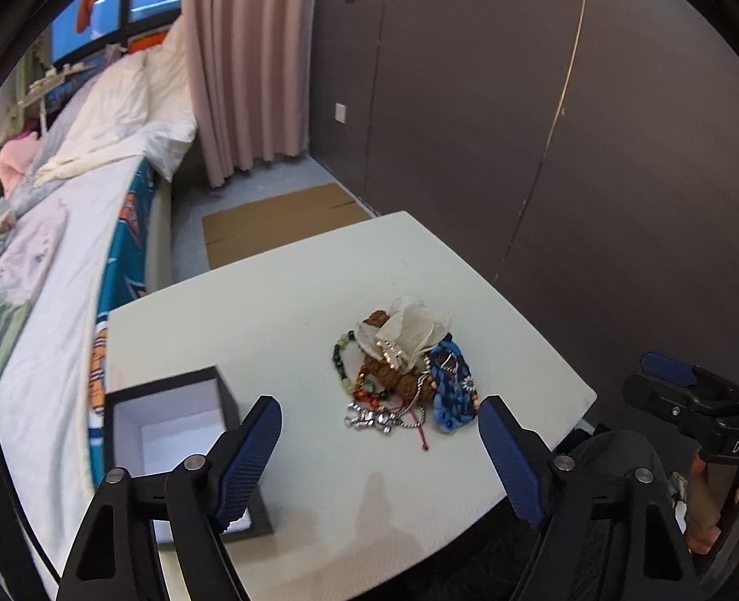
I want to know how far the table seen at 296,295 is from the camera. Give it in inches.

About 12.8 in from the camera.

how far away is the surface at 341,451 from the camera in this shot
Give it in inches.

Depth: 8.5 in.

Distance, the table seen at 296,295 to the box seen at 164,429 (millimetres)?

Roughly 193 mm.

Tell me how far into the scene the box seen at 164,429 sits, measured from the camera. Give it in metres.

The box seen at 164,429 sits about 0.201 m away.

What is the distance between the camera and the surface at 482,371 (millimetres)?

About 269 mm.

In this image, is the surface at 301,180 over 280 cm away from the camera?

no

